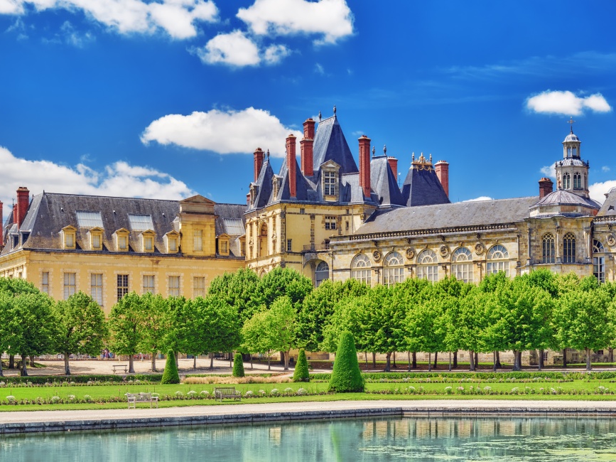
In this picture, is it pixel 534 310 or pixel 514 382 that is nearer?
pixel 514 382

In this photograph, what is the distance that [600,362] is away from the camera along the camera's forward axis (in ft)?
243

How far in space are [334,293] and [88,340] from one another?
1515cm

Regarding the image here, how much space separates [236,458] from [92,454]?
3507mm

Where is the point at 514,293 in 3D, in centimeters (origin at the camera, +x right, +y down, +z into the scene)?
(975, 299, 6848)

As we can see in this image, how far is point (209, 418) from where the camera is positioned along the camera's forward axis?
137 feet

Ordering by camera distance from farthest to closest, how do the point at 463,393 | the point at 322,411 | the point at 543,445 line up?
the point at 463,393, the point at 322,411, the point at 543,445

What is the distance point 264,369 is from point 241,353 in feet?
8.39

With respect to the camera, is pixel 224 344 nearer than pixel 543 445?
No

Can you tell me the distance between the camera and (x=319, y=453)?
3485 cm

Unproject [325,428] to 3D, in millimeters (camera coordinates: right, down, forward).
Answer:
(477, 5492, 40547)

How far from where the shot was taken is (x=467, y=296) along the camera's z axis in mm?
72193

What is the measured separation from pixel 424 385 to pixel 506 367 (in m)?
16.2

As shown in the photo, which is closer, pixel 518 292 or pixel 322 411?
pixel 322 411

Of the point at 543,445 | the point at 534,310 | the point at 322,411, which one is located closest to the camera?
the point at 543,445

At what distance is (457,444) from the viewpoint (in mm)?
35810

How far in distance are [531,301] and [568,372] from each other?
29.3ft

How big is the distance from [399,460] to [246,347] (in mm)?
41204

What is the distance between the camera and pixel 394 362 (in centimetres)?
7451

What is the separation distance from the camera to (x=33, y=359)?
261ft

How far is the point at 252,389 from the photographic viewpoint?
52901 millimetres

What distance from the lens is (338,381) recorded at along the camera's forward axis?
52.7 m

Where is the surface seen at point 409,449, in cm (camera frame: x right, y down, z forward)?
(243, 524, 3484)
